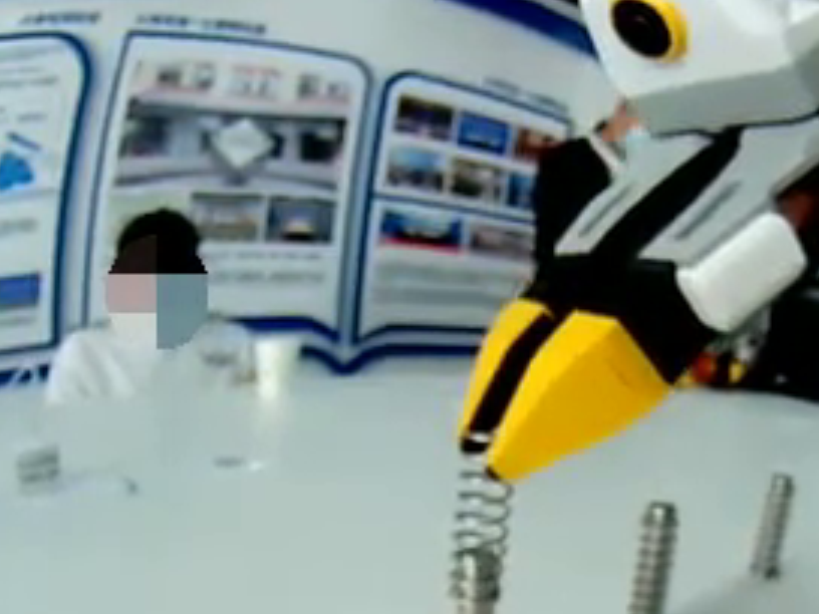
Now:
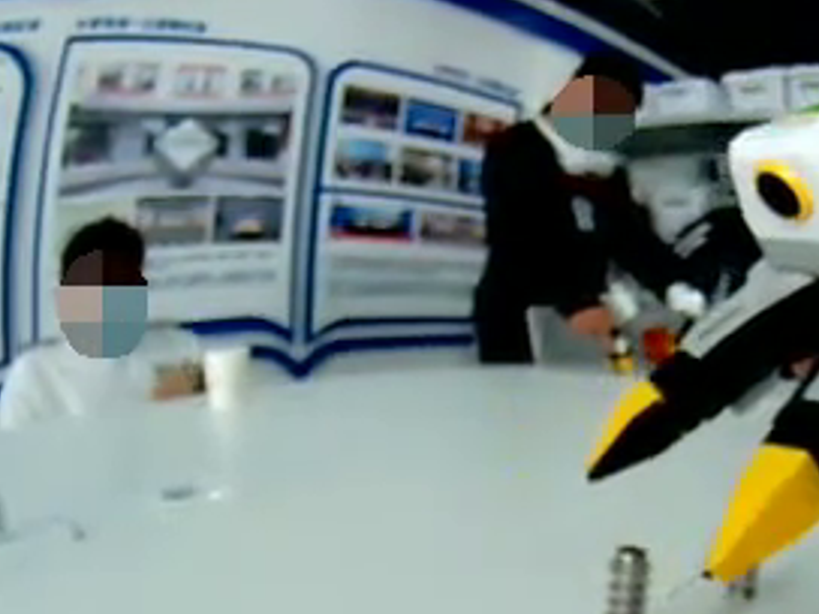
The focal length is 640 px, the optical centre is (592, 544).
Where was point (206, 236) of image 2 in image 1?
[258, 234]
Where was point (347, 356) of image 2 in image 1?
[394, 360]
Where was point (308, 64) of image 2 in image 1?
[364, 72]
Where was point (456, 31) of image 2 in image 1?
[510, 46]
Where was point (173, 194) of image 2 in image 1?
[226, 191]
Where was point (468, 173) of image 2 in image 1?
[518, 187]
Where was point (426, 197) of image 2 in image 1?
[476, 208]
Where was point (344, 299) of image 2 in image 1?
[392, 305]
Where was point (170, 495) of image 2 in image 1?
[219, 461]
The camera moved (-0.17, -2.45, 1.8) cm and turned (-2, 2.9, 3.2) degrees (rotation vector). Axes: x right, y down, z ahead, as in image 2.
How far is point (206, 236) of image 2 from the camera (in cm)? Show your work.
Same point in image 1: (258, 234)
Lens distortion: too large to triangulate
Depth ≈ 167.5 cm
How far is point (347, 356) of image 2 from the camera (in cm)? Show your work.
Same point in image 1: (394, 360)
Lens distortion: too large to triangulate
Depth ≈ 228.9 cm
